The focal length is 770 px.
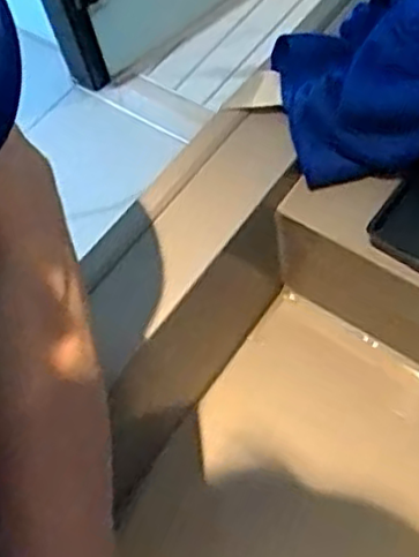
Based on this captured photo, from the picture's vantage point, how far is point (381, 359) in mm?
608

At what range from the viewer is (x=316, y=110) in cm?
51.7

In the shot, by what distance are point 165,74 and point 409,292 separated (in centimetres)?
116.3

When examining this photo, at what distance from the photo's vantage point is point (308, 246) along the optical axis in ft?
1.84

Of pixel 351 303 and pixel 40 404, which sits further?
pixel 351 303

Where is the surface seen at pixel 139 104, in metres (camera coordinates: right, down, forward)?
(-0.144, -0.353, 1.555)

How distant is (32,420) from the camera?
35.4 cm

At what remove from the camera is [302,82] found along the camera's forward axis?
20.73 inches

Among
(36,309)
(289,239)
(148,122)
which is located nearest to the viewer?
(36,309)

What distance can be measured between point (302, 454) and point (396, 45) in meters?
0.30

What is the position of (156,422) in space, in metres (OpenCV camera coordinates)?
(-0.039, 0.107, 0.611)

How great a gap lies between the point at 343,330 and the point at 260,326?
66mm

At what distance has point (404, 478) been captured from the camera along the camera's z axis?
0.57m

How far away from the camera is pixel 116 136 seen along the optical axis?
5.084ft

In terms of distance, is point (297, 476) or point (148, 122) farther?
point (148, 122)

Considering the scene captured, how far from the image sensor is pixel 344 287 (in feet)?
1.90

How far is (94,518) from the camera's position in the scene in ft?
1.23

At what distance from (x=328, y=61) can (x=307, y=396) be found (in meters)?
0.26

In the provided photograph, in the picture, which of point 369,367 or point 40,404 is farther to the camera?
point 369,367

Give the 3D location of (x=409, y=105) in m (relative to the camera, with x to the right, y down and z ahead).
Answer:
(0.135, -0.117, 0.505)

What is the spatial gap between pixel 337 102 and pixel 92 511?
0.30 metres

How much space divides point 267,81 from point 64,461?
303 mm

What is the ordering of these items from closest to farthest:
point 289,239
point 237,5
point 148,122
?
1. point 289,239
2. point 148,122
3. point 237,5
